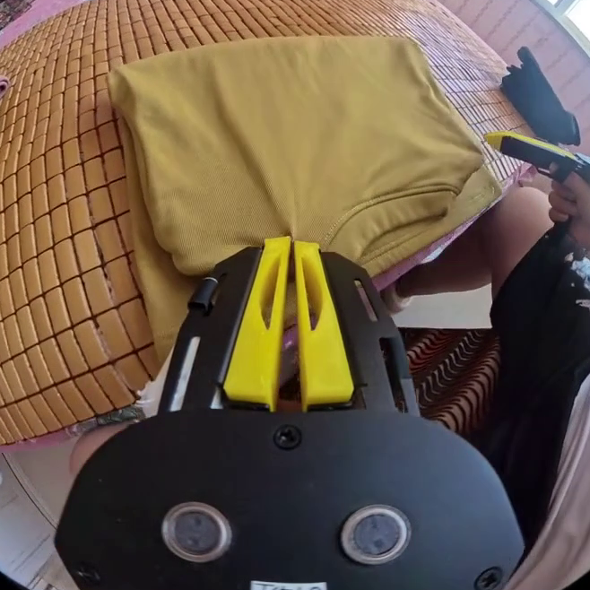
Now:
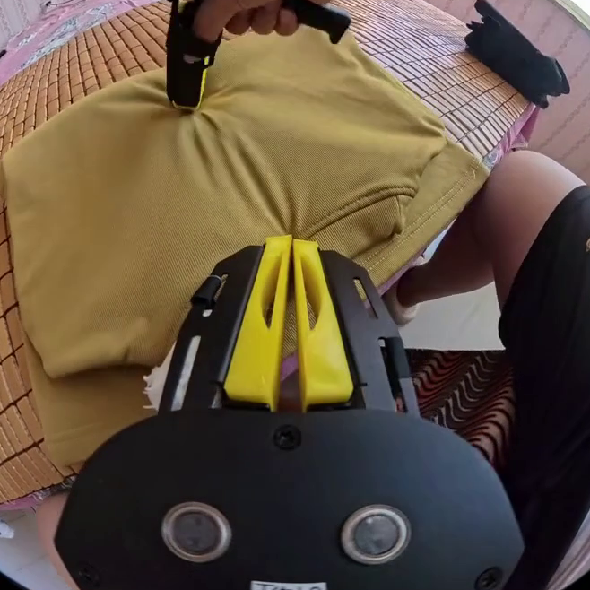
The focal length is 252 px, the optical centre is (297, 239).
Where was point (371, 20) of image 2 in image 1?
[429, 43]
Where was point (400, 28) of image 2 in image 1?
[451, 56]
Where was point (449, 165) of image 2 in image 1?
[478, 179]
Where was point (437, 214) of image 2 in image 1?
[465, 213]
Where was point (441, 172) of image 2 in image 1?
[472, 183]
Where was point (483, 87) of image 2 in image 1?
[509, 125]
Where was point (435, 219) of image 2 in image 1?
[464, 216]
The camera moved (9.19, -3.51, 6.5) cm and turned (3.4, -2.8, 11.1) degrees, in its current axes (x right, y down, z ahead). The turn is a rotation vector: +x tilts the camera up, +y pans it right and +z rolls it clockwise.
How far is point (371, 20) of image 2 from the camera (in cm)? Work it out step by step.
Match in image 1: (429, 43)
Lens distortion: too large to triangulate
Estimated depth ~ 41.5 cm
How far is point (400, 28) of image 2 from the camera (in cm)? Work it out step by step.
Match in image 1: (451, 56)
Lens distortion: too large to triangulate
Estimated depth ~ 41.5 cm
